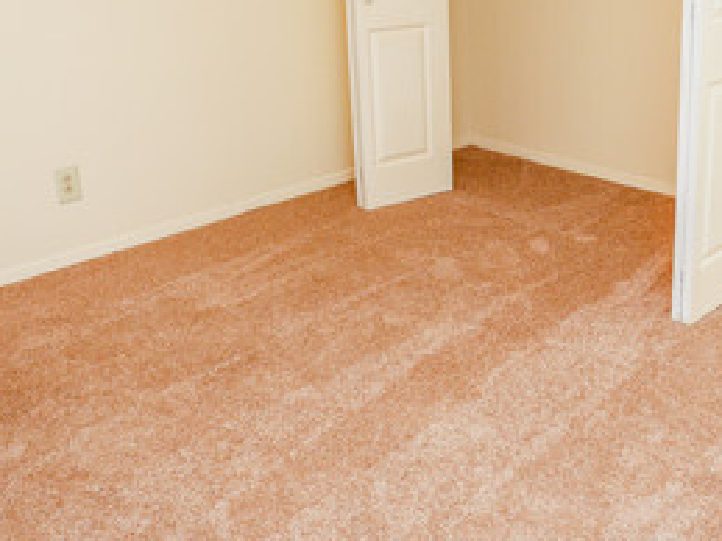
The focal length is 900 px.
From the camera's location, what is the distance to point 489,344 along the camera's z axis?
2.86 metres

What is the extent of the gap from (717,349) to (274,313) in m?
1.47

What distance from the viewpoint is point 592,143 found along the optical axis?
14.2 feet

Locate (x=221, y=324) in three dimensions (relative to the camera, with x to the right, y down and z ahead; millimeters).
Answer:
(-438, 165, 3160)

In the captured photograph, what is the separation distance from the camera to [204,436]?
101 inches

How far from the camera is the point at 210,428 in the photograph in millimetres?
2603

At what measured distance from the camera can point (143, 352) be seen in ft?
9.95

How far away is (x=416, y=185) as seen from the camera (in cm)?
419

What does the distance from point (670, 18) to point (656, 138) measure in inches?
22.4

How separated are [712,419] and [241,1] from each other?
8.48 ft

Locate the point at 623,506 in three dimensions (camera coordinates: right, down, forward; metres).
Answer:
(0.62, 0.55, 2.12)

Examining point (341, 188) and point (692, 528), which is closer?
point (692, 528)

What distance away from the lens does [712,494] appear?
2108 mm

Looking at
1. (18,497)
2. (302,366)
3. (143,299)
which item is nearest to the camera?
(18,497)

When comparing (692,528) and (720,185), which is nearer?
(692,528)

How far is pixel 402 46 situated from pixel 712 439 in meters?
2.29

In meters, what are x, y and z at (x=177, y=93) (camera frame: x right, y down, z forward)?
(-0.73, -0.74, 3.81)

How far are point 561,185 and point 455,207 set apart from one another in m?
0.59

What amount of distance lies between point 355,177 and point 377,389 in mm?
1766

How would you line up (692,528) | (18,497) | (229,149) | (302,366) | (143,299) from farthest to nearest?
(229,149), (143,299), (302,366), (18,497), (692,528)

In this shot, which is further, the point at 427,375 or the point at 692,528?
the point at 427,375

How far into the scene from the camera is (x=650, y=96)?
3.96 m

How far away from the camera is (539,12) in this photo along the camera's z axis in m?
4.35
